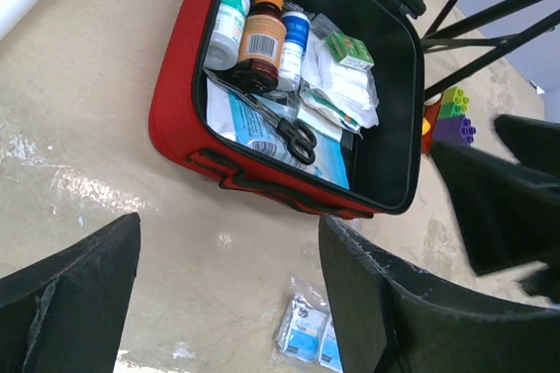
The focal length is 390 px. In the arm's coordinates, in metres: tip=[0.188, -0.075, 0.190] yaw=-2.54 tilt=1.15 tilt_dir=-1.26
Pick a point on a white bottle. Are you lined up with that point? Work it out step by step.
White bottle: at (222, 53)
Spot straight below the gripper: (111, 235)
Gap right in the picture ≈ 0.072 m
Gap up in the picture ≈ 0.156 m
Picture right, in the arm's axes = (cos(yaw), sin(yaw)) = (cos(-2.54), sin(-2.54)) = (-0.824, -0.566)
Picture up, in the arm's axes = (-sin(yaw), cos(yaw)) = (0.566, -0.824)
Move = gap right × picture right + gap up × picture up = 0.072 × (-0.824, -0.566) + 0.156 × (0.566, -0.824) = (0.029, -0.169) m
New position = tip + move = (0.188, -0.075) + (0.029, -0.169) = (0.217, -0.244) m
Distance to move = √(0.029² + (-0.169)²) = 0.171 m
Lined up (within 0.02 m)? 0.171 ≥ 0.02, so no
